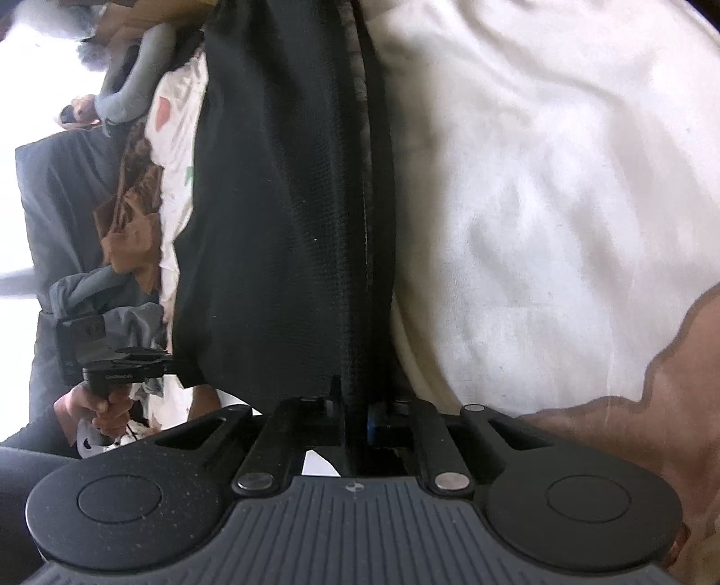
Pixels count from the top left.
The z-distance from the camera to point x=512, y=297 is 10 centimeters.
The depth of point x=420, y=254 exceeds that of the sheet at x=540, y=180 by 4 centimeters.
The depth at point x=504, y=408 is 10 centimeters.
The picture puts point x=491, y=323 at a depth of 10 centimeters.
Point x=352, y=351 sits 11 centimeters from the camera.
